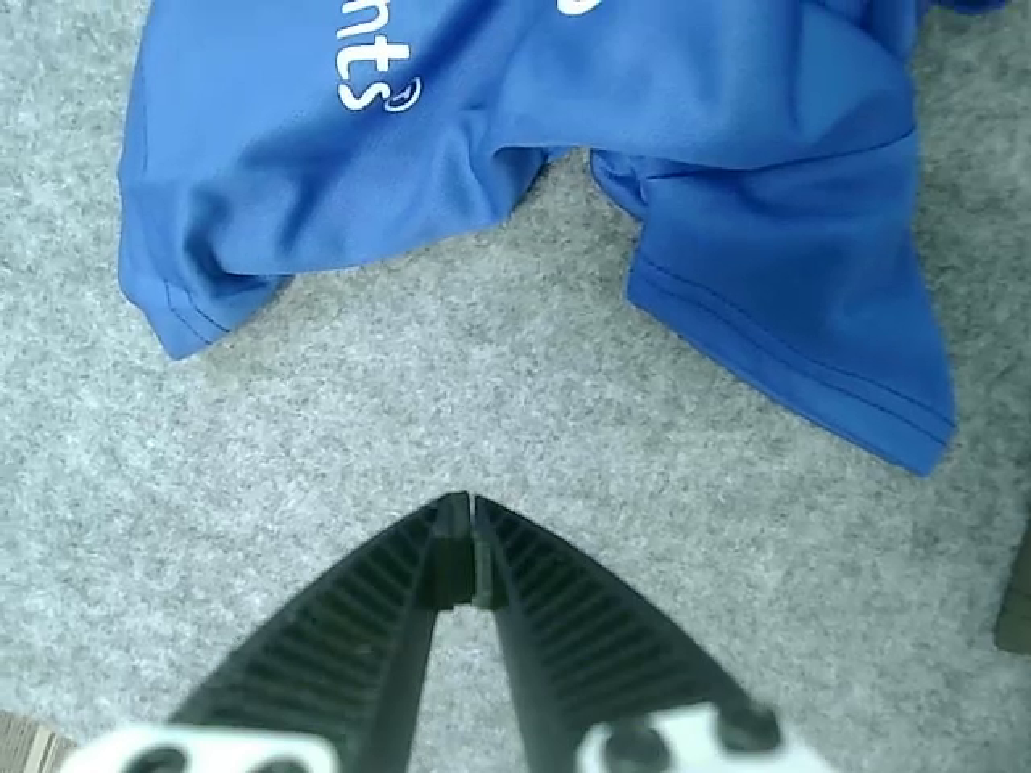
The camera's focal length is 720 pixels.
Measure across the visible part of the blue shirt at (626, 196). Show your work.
Real size ≈ 20.8 cm
Opposite edges: (124, 135), (911, 231)
Size in the image = √((911 - 124)² + (231 - 135)²) = 793 px
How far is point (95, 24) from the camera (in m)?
0.213
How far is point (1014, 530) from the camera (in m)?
0.217
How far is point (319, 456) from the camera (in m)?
0.233
